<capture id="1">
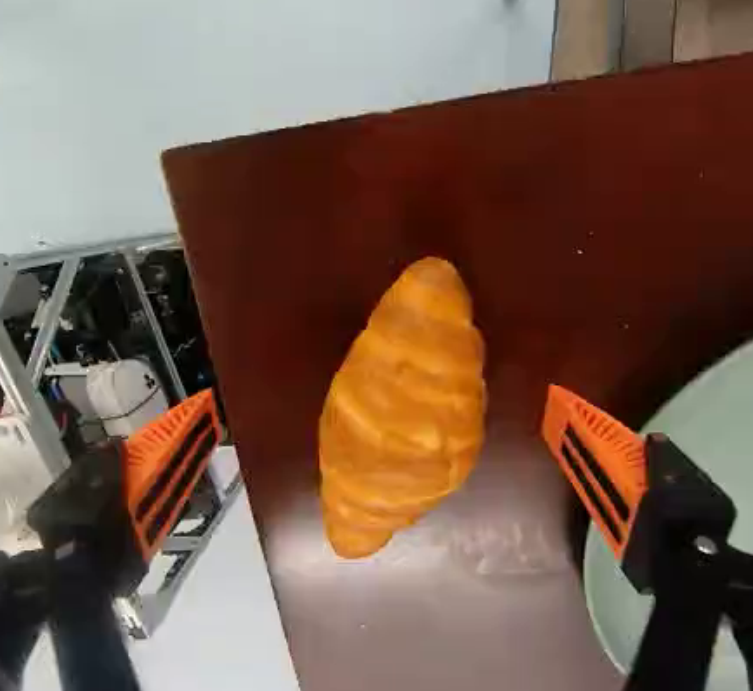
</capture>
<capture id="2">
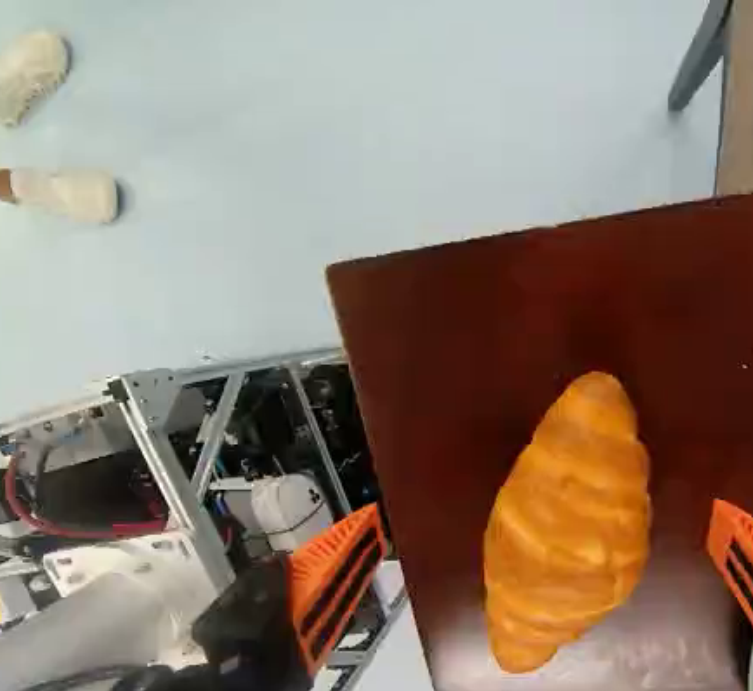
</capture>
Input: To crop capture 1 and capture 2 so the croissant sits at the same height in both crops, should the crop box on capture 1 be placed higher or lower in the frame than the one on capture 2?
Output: higher
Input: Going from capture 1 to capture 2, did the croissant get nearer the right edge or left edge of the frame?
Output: right edge
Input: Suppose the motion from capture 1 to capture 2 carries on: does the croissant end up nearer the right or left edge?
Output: right
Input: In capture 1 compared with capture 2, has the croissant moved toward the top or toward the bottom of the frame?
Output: toward the top
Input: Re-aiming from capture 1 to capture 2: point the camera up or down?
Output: up
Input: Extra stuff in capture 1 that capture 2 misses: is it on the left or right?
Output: right
